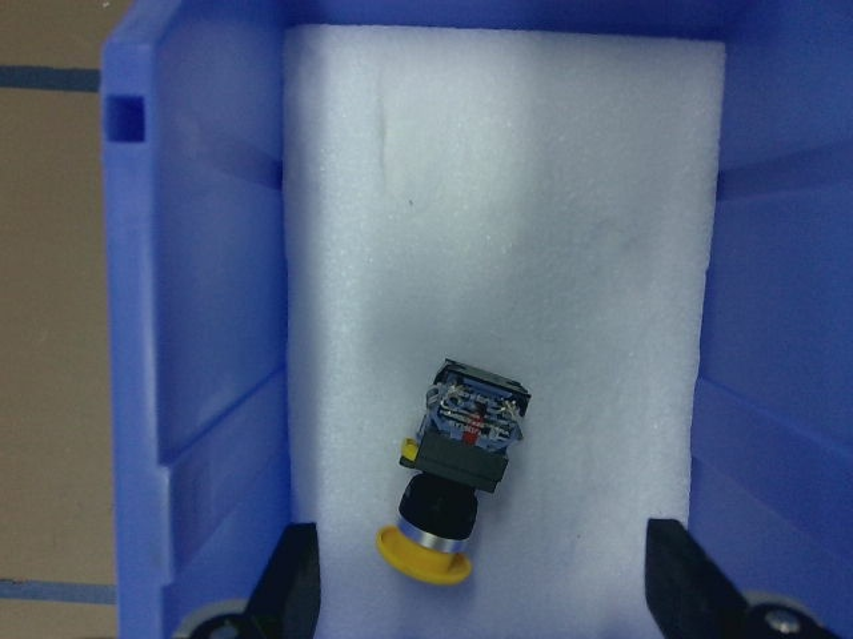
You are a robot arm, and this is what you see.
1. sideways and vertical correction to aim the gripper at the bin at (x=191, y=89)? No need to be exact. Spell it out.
Left three inches, up five inches.
